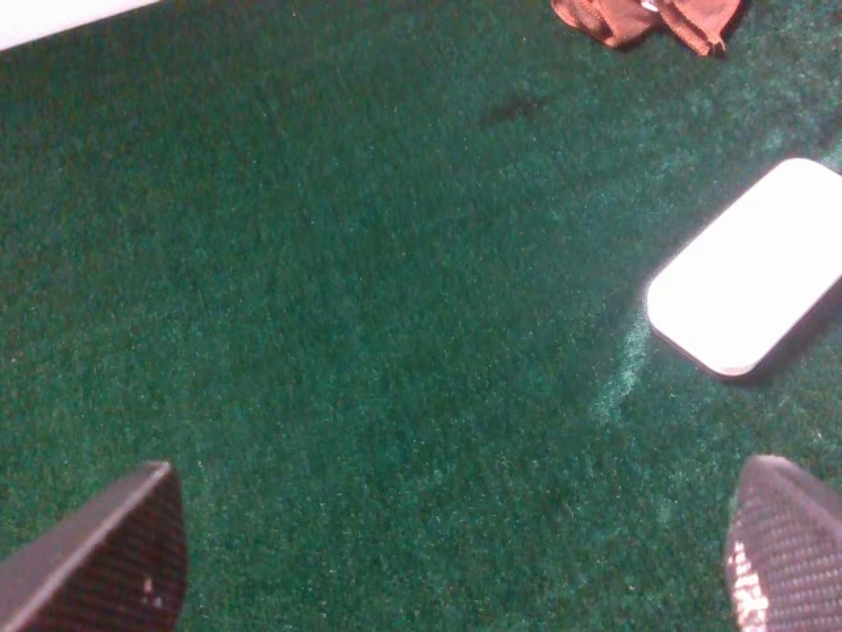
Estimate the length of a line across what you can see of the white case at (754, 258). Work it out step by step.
Physical span ≈ 6.3 cm
Edges: (715, 220), (807, 311)
Apparent span = √((807 - 715)² + (311 - 220)²) = 129 px
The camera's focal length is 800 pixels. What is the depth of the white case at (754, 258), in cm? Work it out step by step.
Depth = focal length × physical span / apparent span = 800 × 6.3 / 129 = 39.1 cm
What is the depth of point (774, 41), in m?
0.508
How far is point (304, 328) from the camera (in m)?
0.433
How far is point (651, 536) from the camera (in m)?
0.356
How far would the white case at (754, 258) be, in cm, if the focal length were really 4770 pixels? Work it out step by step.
Depth = focal length × physical span / apparent span = 4770 × 6.3 / 129 = 233.0 cm
